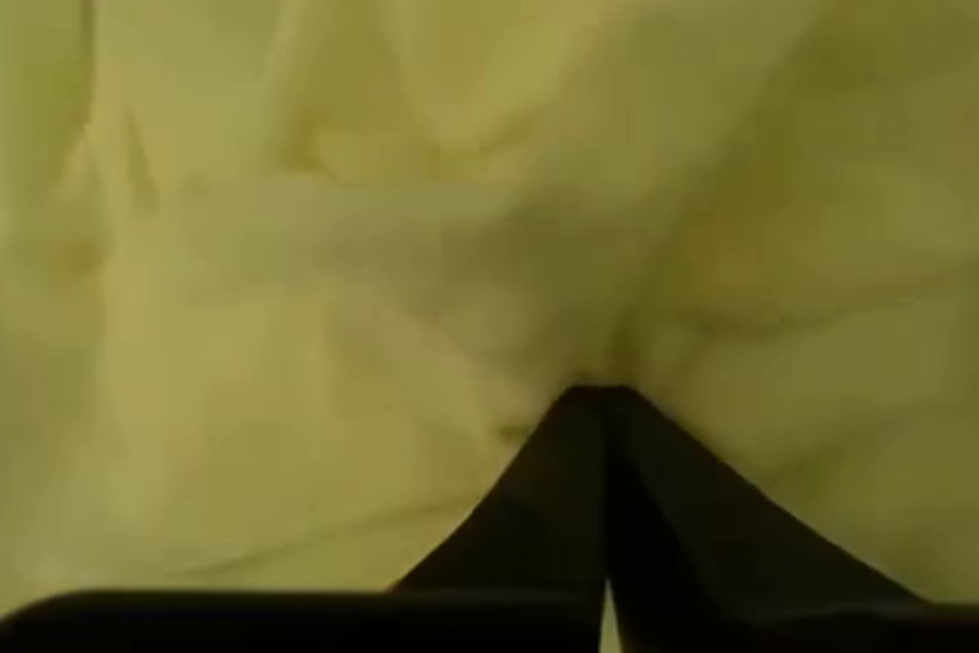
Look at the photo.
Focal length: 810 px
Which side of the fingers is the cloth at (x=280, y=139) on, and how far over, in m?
left: 0.047 m
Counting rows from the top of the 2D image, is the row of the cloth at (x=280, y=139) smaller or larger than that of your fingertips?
smaller
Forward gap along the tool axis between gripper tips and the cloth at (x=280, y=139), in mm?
25 mm
